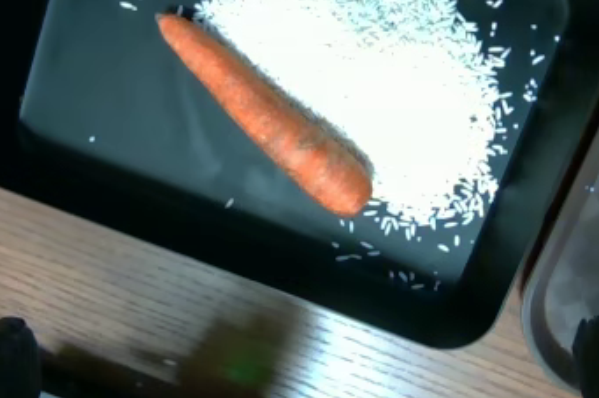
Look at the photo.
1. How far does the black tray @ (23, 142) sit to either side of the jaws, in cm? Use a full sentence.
To line the gripper up with the black tray @ (23, 142), it needs to move 14.9 centimetres left.
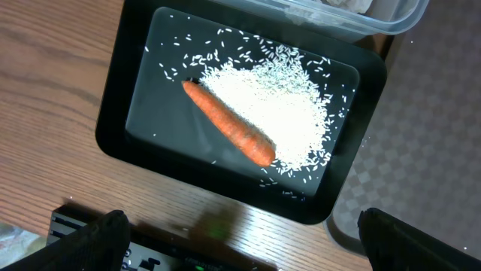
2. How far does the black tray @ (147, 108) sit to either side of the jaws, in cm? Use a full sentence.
To line the gripper up with the black tray @ (147, 108), it needs to move 11.5 centimetres left.
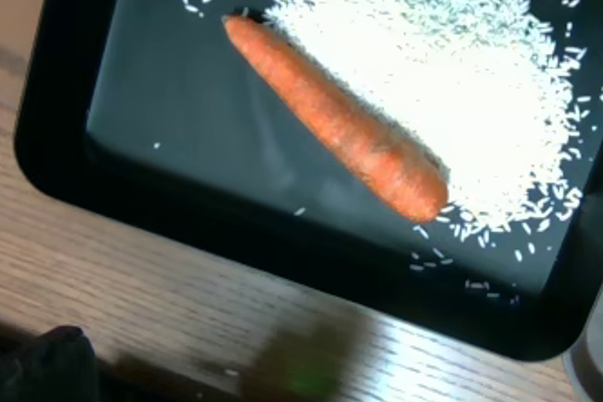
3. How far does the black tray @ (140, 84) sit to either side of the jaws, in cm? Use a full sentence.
To line the gripper up with the black tray @ (140, 84), it needs to move 11.5 centimetres left.
